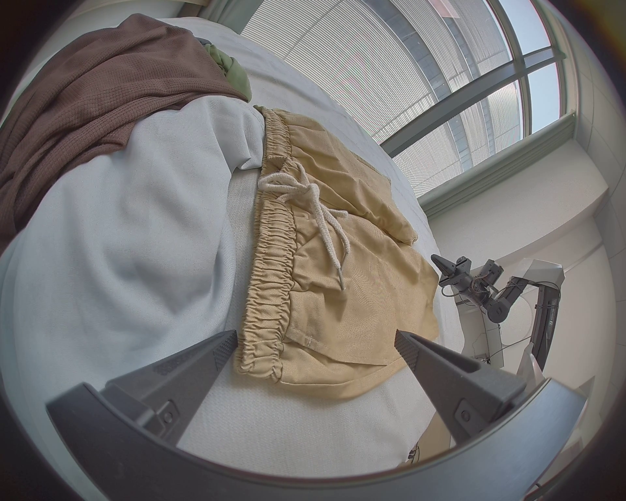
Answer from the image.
**Estimate the distance between the camera and the spot at pixel column 161, row 204.**
7 cm, roughly.

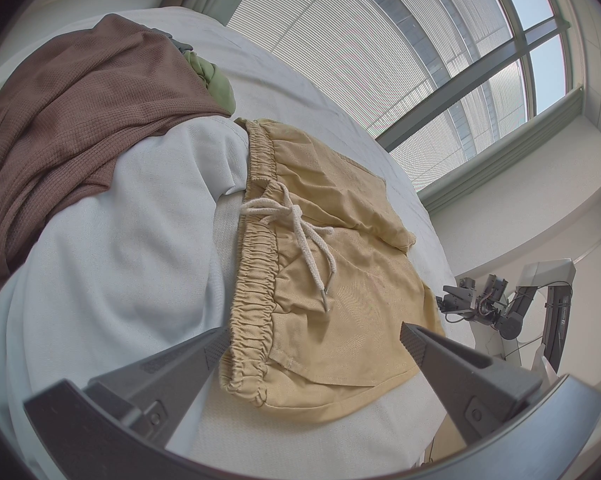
**Estimate the distance between the camera and the spot at pixel column 370, row 150.**
72 cm, roughly.

